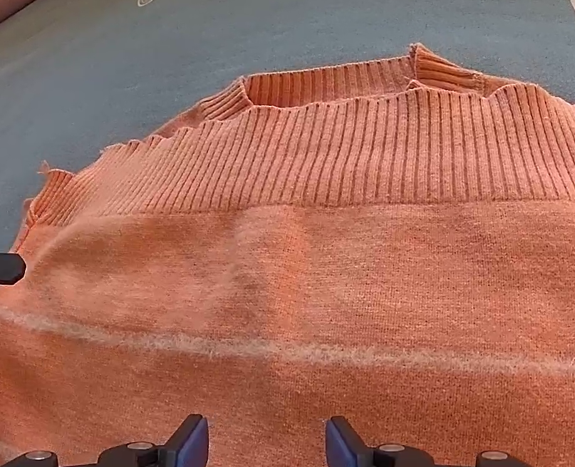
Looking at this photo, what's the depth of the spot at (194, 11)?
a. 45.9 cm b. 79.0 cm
a.

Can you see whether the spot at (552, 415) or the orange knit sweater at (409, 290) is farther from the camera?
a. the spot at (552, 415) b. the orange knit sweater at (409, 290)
b.

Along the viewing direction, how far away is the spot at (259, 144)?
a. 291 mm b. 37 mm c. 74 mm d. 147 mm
a.

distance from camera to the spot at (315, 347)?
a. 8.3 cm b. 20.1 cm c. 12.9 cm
b.

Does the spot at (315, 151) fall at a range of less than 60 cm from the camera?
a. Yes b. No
a.

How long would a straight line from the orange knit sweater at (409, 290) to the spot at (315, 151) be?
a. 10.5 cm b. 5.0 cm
a.

